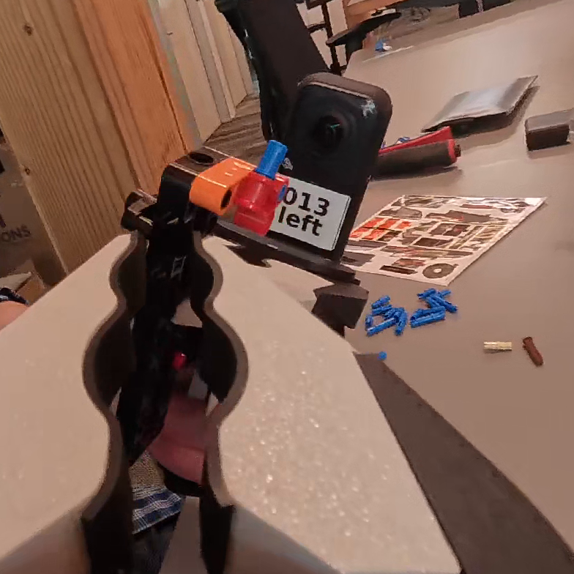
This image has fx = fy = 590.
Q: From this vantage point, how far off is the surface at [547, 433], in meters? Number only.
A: 0.354
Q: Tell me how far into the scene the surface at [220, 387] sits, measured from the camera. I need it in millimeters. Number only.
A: 105
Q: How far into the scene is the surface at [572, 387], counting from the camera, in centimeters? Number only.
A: 38.0
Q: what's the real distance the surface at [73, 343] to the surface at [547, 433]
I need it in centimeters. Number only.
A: 32.0
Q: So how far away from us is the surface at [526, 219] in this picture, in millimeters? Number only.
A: 582
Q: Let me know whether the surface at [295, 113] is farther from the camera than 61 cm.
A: no
